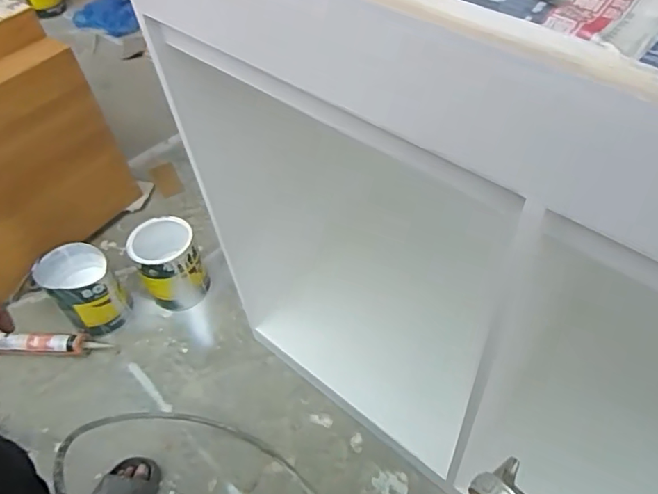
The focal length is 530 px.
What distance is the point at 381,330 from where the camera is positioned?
1.198m

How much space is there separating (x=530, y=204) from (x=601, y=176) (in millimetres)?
70

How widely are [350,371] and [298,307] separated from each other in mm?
193

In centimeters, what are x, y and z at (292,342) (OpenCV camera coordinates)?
(-8.8, 23.0, 127.4)

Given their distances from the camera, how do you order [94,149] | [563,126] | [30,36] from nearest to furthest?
[563,126], [30,36], [94,149]

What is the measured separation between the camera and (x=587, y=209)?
1.368 feet

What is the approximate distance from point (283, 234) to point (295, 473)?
53.0 centimetres

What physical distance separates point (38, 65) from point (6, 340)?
27.38 inches

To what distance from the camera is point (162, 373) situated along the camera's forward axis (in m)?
1.342

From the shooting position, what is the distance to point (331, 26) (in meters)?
0.486

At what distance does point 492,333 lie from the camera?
1119mm

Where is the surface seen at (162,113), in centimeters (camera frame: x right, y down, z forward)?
(-69.6, -55.9, 225.1)

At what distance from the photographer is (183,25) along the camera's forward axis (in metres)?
0.665

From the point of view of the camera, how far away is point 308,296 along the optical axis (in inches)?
49.31

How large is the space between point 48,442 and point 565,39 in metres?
1.304

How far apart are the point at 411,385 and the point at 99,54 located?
79.65 inches

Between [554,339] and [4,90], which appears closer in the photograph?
[554,339]

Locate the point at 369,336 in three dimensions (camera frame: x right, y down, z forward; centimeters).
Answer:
(9.3, 20.5, 120.8)

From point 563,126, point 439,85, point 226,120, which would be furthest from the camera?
point 226,120

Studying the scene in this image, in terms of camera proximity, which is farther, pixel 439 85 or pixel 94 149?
pixel 94 149

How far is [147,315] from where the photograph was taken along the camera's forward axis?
1.446 m

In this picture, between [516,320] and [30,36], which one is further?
[30,36]

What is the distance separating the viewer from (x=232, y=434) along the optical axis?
1228 mm
